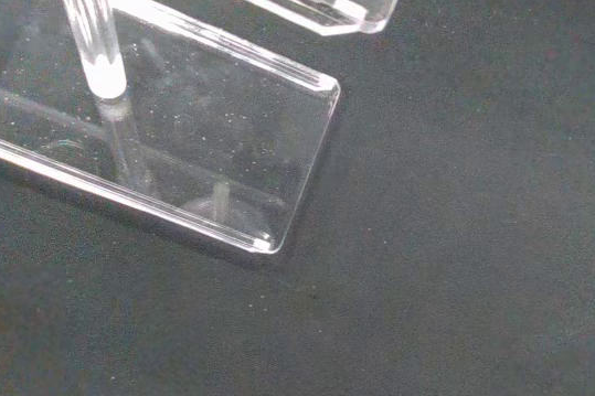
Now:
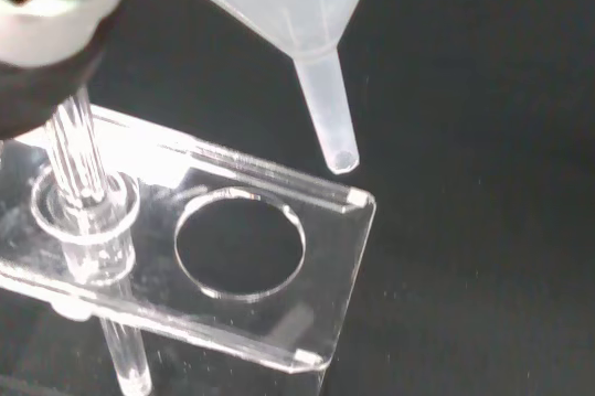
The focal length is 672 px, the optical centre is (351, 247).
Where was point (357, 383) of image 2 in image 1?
[375, 113]
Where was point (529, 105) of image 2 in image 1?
out of view
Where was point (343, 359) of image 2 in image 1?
[362, 83]
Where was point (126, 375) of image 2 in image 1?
[93, 61]
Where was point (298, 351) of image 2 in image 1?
[344, 2]
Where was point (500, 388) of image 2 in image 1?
[541, 139]
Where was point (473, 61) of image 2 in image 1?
out of view
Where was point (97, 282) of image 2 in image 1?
out of view
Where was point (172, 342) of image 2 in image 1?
[152, 33]
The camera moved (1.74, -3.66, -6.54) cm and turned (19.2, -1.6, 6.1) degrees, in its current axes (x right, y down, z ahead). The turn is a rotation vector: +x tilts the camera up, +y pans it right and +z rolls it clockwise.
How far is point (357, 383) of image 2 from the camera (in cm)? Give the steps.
Match in image 1: (375, 113)
Lens distortion: small
With the camera's turn undone = (375, 113) rotated by (-19.2, 1.6, -6.1) degrees = (391, 337)
Parallax in y = 337 - 383 = -46 px
Pixels from centre = 337 - 247 = 90 px
Depth = (focal length * move down - pixels from centre * move ahead) / parallax = (672 * (-3.66) - 90 * (-6.54)) / (-46) = (-2459.52 - (-588.6)) / (-46) = -1870.92 / (-46) = 40.7 cm
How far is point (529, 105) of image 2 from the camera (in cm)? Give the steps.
Match in image 1: out of view, so can't triangulate
Depth ≈ 57.3 cm
